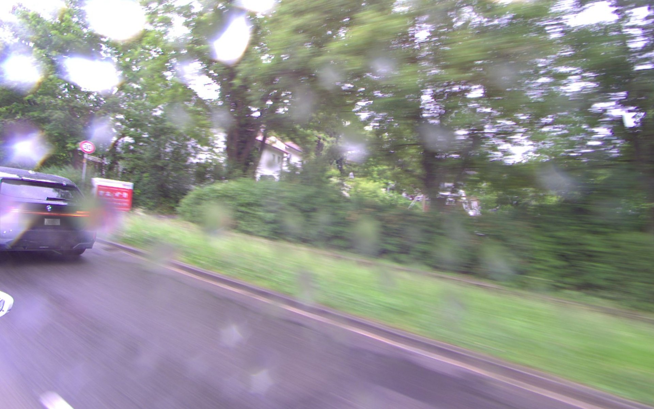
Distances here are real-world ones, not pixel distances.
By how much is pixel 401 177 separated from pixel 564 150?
9671 mm

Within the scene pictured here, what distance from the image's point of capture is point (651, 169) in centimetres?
1070

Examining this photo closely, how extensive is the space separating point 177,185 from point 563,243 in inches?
745

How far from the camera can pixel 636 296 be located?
6810mm

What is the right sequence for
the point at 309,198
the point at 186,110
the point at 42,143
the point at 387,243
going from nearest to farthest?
1. the point at 387,243
2. the point at 309,198
3. the point at 186,110
4. the point at 42,143

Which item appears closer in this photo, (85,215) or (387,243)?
(85,215)

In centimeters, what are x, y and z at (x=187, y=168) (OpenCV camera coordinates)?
(-905, -278, 2160)

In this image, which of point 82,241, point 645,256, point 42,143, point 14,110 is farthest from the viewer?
point 14,110

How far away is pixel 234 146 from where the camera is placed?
16529mm

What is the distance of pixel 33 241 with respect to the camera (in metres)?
5.07

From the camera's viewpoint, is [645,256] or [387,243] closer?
[645,256]

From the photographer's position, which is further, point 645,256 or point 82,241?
point 645,256

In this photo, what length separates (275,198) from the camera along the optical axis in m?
11.0

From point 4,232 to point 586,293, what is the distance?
35.3 ft

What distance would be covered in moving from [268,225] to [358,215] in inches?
123

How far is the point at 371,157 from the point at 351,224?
4013 mm

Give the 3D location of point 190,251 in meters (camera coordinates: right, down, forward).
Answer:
(-2.92, 0.76, 7.13)

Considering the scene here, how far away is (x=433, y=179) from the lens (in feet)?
33.2

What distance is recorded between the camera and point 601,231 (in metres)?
7.35

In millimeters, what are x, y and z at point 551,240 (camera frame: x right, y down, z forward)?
(5056, 577, 7629)

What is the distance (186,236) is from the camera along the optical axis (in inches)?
321

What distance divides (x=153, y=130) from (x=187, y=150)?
2.87 meters

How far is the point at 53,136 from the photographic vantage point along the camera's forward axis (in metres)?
17.6
